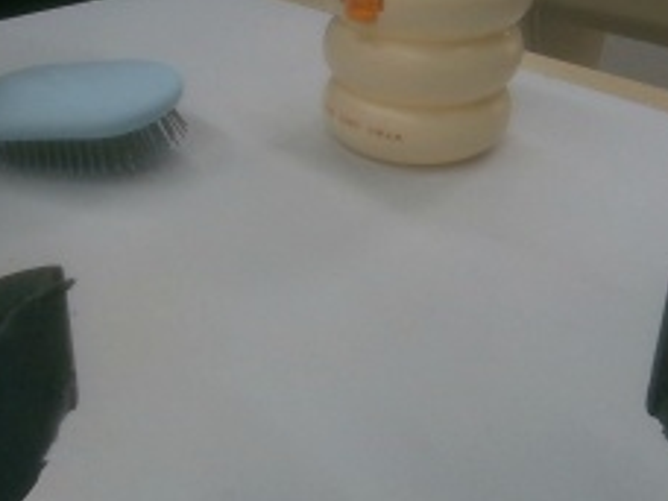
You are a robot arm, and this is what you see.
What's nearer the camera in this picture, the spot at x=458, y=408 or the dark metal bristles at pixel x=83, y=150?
spot at x=458, y=408
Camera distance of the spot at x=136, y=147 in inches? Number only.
13.4
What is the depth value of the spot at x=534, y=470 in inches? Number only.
7.4
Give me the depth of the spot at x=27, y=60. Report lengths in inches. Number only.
17.4
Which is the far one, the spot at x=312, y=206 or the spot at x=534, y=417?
spot at x=312, y=206
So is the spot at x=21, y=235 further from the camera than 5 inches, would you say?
yes
